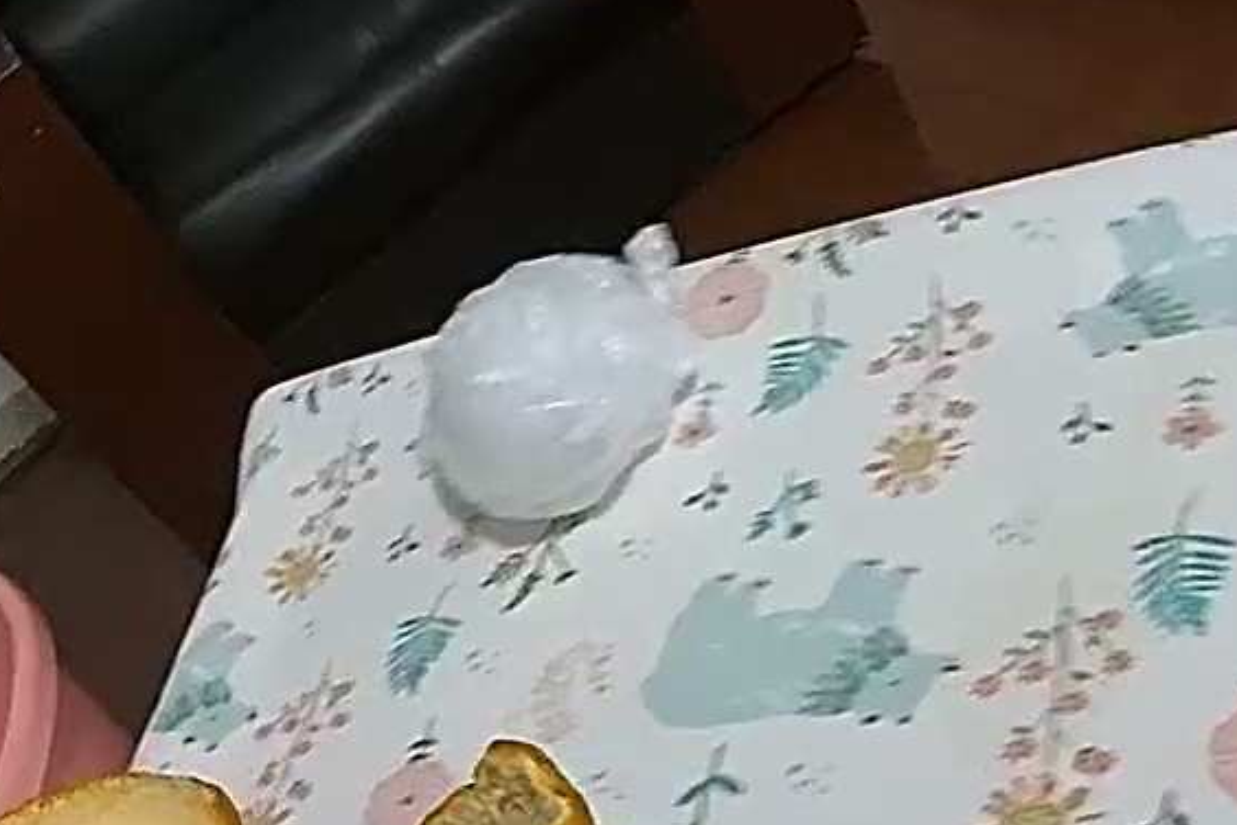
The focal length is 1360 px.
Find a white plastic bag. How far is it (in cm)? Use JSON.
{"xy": [560, 367], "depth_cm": 29.3}
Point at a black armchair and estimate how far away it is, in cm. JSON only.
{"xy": [292, 1], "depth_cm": 139.1}
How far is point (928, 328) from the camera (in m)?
0.299
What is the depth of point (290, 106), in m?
1.172
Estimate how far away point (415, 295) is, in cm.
125.9
